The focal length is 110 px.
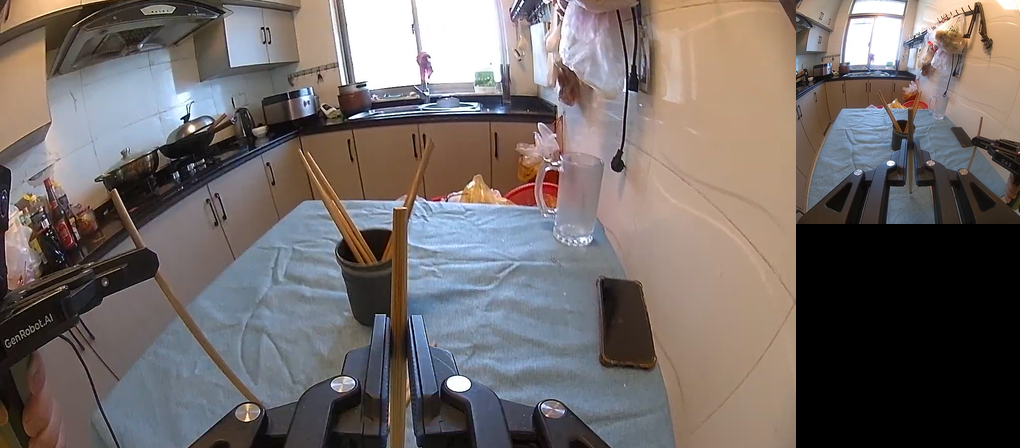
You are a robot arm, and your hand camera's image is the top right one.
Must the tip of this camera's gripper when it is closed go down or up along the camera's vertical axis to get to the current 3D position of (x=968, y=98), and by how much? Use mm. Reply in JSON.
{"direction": "up", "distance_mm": 132}

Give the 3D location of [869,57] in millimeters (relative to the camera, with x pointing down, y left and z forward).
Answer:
(-950, 663, 1569)

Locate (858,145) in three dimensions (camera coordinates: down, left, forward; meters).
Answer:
(0.131, 0.193, 0.370)

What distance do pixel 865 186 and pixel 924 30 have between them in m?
1.319

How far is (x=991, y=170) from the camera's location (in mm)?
302

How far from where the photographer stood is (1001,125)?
396 mm

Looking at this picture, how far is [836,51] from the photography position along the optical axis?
143.2cm

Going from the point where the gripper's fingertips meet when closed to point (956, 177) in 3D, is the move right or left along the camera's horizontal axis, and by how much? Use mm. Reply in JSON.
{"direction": "right", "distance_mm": 33}

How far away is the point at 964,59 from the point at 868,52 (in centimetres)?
179.2

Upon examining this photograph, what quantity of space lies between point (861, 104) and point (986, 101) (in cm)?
158.1

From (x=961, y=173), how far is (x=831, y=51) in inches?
92.65

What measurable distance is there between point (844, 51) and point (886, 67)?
0.970 metres

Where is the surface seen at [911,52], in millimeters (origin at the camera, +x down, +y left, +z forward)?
(-1025, -58, 1629)

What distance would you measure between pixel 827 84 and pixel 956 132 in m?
1.723

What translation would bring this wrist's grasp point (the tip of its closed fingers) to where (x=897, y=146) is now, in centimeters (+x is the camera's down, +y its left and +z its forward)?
(8.6, 4.3, 24.0)

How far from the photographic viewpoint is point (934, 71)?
1054mm

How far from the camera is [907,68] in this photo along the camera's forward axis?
76.82 inches

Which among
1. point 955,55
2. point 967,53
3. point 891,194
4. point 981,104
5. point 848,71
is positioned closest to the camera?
point 891,194

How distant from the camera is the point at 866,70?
1761 millimetres

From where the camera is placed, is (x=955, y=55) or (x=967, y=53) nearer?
(x=967, y=53)

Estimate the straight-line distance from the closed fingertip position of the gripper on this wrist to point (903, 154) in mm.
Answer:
37

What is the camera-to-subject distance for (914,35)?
3.984 feet

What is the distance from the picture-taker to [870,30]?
1.536m

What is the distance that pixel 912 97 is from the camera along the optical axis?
1.482 meters

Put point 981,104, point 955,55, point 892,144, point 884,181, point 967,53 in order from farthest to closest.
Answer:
point 955,55, point 967,53, point 981,104, point 892,144, point 884,181

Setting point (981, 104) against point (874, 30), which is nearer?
point (981, 104)
